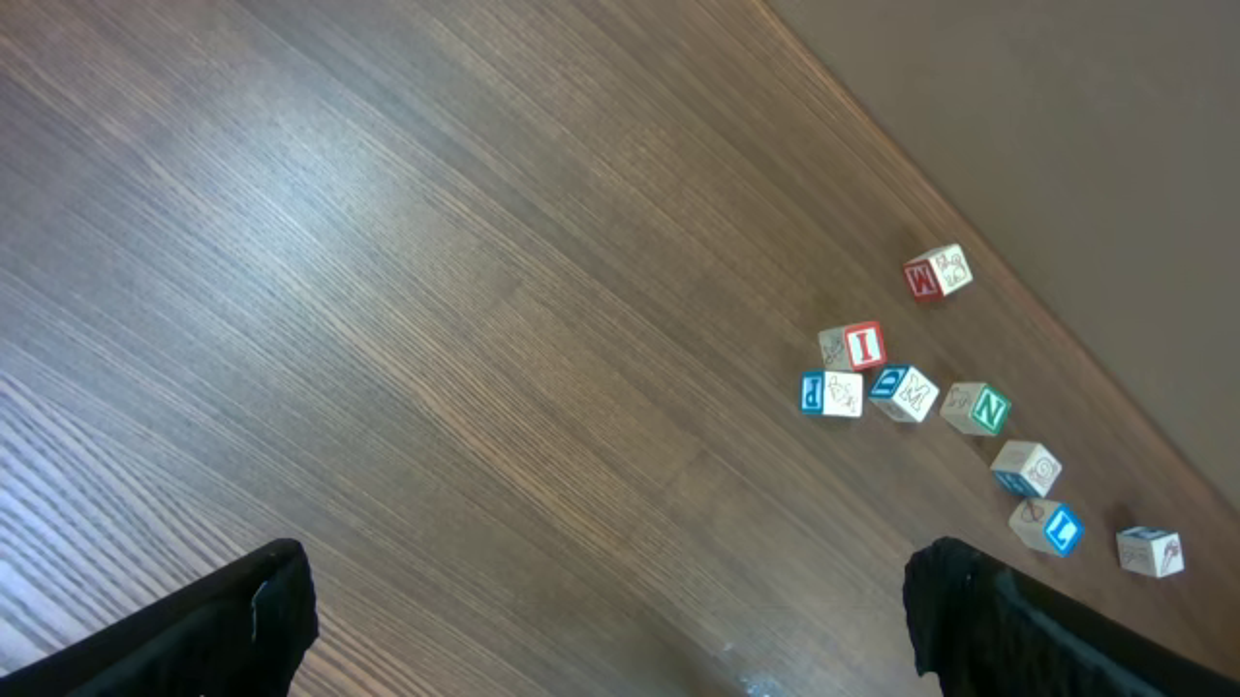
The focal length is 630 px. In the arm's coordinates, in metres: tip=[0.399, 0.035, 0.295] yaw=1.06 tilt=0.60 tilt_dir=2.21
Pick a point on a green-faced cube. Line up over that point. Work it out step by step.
Green-faced cube: at (975, 409)
Going straight down, the gripper lands at: (486, 443)
Error right in the image ≈ 0.350 m
Error up in the image ≈ 0.024 m
Image right, in the arm's axes = (cos(yaw), sin(yaw)) = (cos(1.06), sin(1.06)) = (0.489, 0.872)
Image up, in the arm's axes = (-sin(yaw), cos(yaw)) = (-0.872, 0.489)
Move = error right · image right + error up · image up = 0.350 · (0.489, 0.872) + 0.024 · (-0.872, 0.489) = (0.150, 0.317) m
Target = tip + move = (0.399, 0.035) + (0.150, 0.317) = (0.549, 0.352) m
Distance to move = √(0.150² + 0.317²) = 0.351 m
Lined up before moving (within 0.02 m)? 0.351 ≥ 0.02, so no
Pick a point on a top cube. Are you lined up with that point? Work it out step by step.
Top cube: at (936, 272)
Going straight down, the gripper lands at: (486, 443)
Error right in the image ≈ 0.317 m
Error up in the image ≈ 0.124 m
Image right, in the arm's axes = (cos(yaw), sin(yaw)) = (cos(1.06), sin(1.06)) = (0.489, 0.872)
Image up, in the arm's axes = (-sin(yaw), cos(yaw)) = (-0.872, 0.489)
Move = error right · image right + error up · image up = 0.317 · (0.489, 0.872) + 0.124 · (-0.872, 0.489) = (0.047, 0.337) m
Target = tip + move = (0.399, 0.035) + (0.047, 0.337) = (0.446, 0.372) m
Distance to move = √(0.047² + 0.337²) = 0.340 m
Lined up (within 0.02 m)? 0.340 ≥ 0.02, so no
